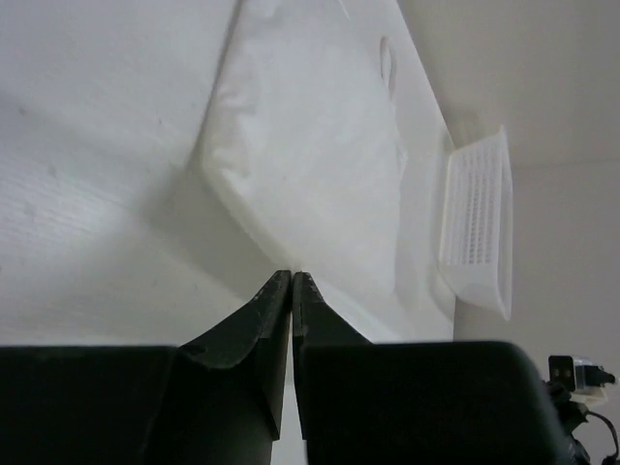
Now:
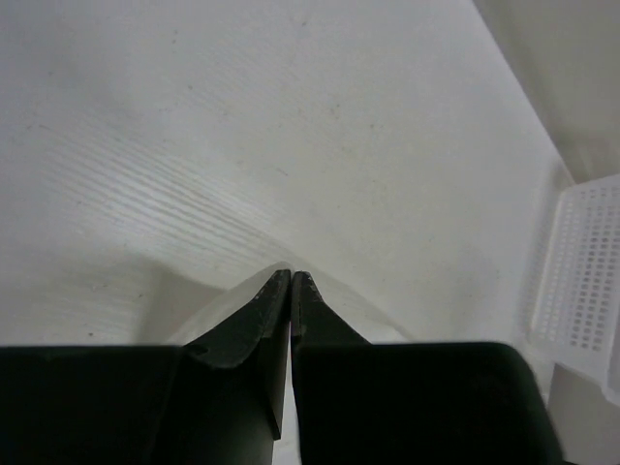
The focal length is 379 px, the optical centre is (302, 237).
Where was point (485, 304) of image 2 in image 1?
[410, 226]
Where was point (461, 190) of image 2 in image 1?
[390, 123]
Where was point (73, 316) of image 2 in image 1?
[150, 101]
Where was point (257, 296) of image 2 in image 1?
on the gripper
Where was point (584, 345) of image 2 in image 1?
[479, 261]
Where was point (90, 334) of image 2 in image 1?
[162, 123]
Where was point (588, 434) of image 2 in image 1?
hidden
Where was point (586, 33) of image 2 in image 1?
[462, 19]
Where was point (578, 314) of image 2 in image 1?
[472, 239]
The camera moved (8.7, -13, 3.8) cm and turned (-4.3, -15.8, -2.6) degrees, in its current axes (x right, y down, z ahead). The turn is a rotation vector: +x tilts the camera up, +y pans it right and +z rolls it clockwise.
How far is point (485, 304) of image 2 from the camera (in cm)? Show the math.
In image 1: (410, 226)
Lens distortion: small
With the camera's turn undone = (410, 226) rotated by (4.3, 15.8, 2.6) degrees = (538, 202)
Disparity in y = 202 − 304 = -102 px
Pixels from centre = 202 − 237 = -35 px
Depth = (focal length × move down − pixels from centre × move ahead) ÷ disparity = (379 × (-13) − (-35) × 3.8) ÷ (-102) = (-4927 − (-133)) ÷ (-102) = -4794 ÷ (-102) = 47.0 cm
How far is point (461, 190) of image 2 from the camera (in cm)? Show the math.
In image 1: (390, 123)
Lens distortion: small
With the camera's turn undone = (390, 123) rotated by (4.3, 15.8, 2.6) degrees = (522, 83)
Disparity in y = 83 − 190 = -107 px
Pixels from centre = 83 − 237 = -154 px
Depth = (focal length × move down − pixels from centre × move ahead) ÷ disparity = (379 × (-13) − (-154) × 3.8) ÷ (-107) = (-4927 − (-585.2)) ÷ (-107) = -4341.8 ÷ (-107) = 40.6 cm
